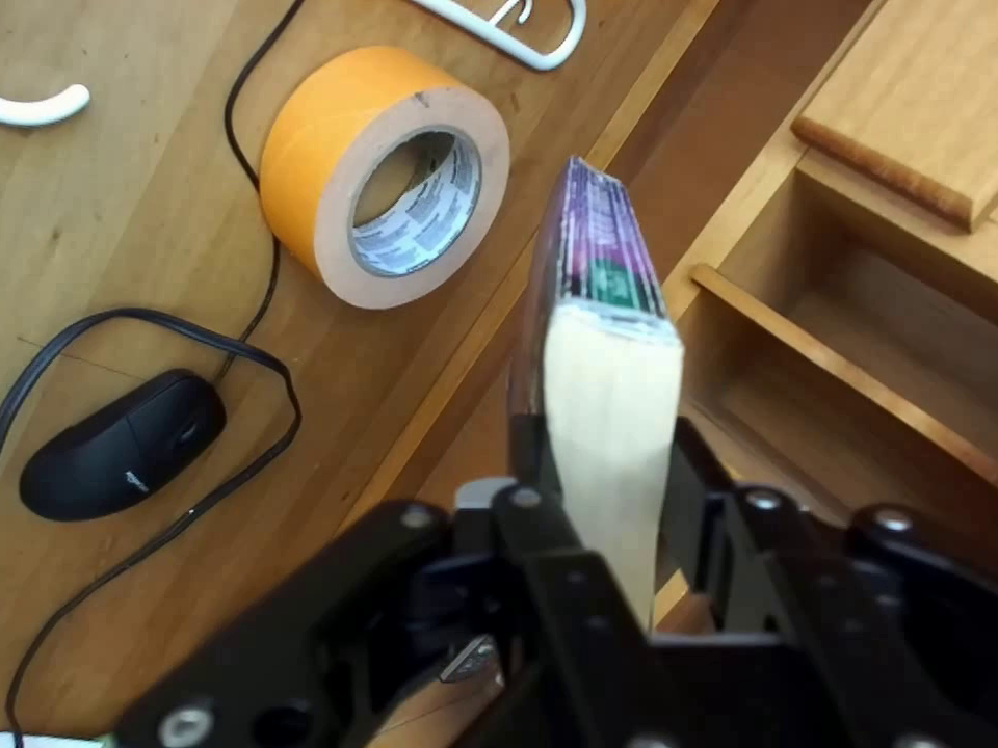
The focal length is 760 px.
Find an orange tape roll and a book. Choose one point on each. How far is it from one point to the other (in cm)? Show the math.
Orange tape roll: pixel (342, 145), depth ≈ 32.2 cm
Book: pixel (612, 384), depth ≈ 16.5 cm
Gap in the image plane ≈ 12.9 cm
Depth gap = 32.2 - 16.5 = 15.7 cm
Total distance = √(gap in the image plane² + depth gap²) = √(12.9² + 15.7²) = 20.3 cm
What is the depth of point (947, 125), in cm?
29.1
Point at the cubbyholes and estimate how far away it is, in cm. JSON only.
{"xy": [872, 389], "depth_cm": 33.1}
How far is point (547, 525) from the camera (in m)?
0.12
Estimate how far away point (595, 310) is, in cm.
17.0
